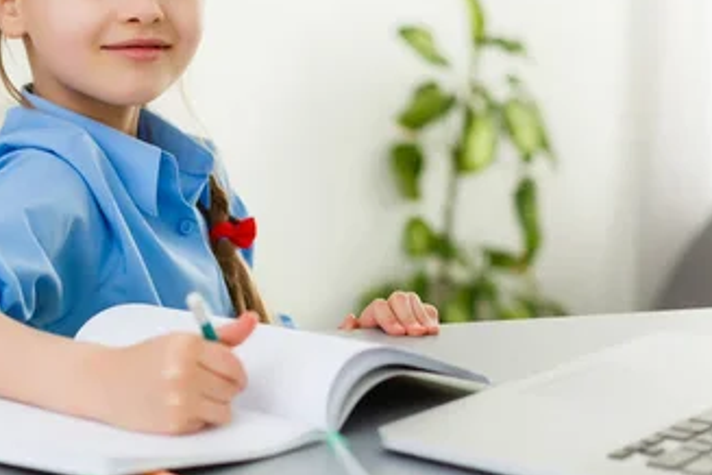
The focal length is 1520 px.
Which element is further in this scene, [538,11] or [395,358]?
[538,11]

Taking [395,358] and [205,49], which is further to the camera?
[205,49]

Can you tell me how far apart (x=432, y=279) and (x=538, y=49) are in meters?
0.67

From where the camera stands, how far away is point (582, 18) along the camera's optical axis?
4.04 metres

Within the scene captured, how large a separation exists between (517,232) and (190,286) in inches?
114

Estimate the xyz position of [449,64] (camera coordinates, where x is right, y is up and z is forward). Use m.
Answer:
(0.23, 0.43, 3.73)

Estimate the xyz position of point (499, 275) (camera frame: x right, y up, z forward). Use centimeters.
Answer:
(38, -10, 402)

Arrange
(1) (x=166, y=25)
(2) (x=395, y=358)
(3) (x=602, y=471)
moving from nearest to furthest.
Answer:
(3) (x=602, y=471) → (2) (x=395, y=358) → (1) (x=166, y=25)

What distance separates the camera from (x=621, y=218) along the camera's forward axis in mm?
4180

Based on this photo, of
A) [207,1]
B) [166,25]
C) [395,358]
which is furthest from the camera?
[207,1]

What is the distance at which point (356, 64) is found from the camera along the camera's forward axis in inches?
150

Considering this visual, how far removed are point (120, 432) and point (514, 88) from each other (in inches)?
124

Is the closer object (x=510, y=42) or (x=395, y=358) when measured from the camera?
(x=395, y=358)

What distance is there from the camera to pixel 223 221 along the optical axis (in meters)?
1.39

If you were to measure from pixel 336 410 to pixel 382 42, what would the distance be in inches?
119

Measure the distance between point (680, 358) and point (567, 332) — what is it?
173mm

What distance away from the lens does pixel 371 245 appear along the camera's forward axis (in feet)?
12.8

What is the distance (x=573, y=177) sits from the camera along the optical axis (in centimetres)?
411

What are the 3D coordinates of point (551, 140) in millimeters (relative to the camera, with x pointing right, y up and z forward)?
(519, 258, 4062)

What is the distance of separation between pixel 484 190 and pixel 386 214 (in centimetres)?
30

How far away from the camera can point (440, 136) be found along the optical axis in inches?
154

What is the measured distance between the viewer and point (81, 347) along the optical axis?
87 centimetres

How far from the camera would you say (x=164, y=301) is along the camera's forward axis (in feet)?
4.04
